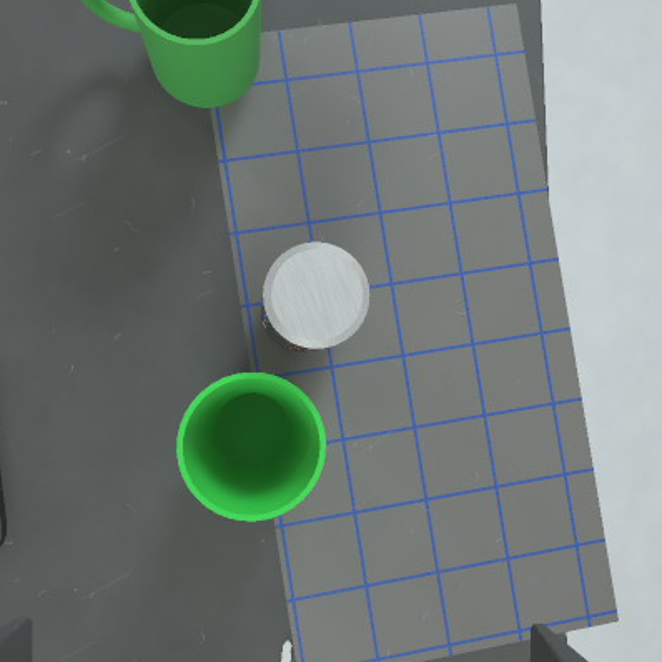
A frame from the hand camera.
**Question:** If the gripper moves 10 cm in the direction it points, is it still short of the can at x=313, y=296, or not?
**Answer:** yes

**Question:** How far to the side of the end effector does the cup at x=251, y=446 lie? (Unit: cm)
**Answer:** 4.6 cm to the left

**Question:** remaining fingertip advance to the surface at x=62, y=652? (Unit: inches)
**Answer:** 14.6 in

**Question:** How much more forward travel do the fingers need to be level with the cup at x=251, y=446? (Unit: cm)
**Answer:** 38.4 cm

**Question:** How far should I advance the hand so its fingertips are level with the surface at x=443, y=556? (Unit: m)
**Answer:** 0.397 m

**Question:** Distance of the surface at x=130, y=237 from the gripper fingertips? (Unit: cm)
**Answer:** 42.2 cm

